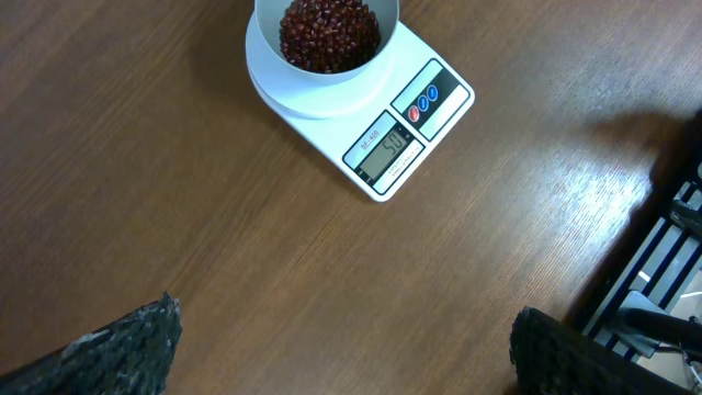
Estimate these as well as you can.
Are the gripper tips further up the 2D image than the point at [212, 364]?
yes

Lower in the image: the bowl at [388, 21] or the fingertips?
the fingertips

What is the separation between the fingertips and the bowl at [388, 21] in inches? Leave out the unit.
11.4

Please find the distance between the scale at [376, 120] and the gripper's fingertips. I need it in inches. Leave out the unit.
11.1

